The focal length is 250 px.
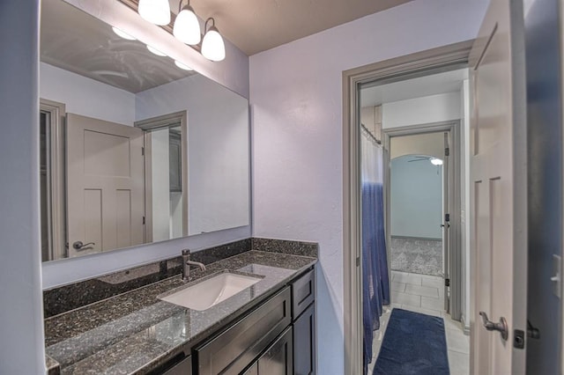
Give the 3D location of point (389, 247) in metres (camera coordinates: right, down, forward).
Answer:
(1.36, 0.76, 3.19)

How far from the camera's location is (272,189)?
1889mm

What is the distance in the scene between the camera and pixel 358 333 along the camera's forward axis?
1627mm

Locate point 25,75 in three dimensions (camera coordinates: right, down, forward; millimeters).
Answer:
(-419, -183, 414)

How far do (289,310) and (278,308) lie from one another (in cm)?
13

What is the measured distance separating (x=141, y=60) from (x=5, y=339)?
1256 millimetres

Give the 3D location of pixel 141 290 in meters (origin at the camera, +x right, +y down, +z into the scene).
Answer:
(-0.66, 0.48, 1.18)

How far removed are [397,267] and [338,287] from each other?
11.2ft

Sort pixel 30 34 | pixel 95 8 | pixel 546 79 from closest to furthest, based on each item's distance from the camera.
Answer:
pixel 30 34
pixel 546 79
pixel 95 8

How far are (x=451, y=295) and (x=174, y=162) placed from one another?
294 cm

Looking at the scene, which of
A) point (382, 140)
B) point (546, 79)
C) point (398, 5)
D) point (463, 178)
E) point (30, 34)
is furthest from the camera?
point (382, 140)

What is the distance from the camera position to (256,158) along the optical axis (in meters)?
1.95

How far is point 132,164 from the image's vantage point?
4.08ft

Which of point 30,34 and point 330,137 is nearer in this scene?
point 30,34

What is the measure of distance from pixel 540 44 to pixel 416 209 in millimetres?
6164

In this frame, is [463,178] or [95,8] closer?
[95,8]

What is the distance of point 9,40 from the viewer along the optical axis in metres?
0.39

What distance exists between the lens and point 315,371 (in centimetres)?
170

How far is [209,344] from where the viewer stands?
868 millimetres

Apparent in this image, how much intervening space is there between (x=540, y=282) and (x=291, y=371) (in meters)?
1.18

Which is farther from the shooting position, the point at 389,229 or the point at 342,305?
the point at 389,229

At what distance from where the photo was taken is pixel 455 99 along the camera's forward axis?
279 cm

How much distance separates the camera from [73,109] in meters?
1.03
